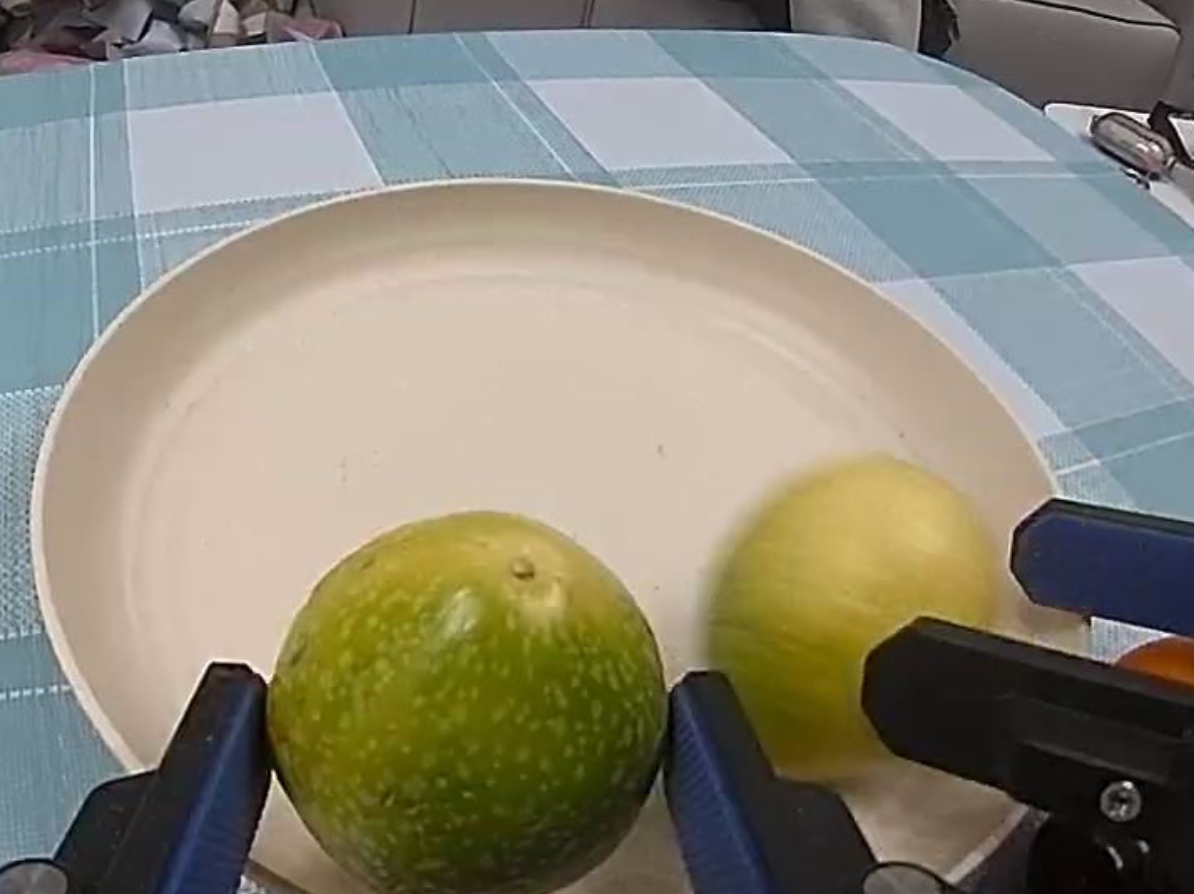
Input: Does the big green-yellow fruit at [470, 700] measure less than 2 cm from side to side? Return a boolean.
Output: False
Input: Please report the distance between the lens and the big green-yellow fruit at [470, 700]. Measure in centimetres. Just the number.
Output: 9.9
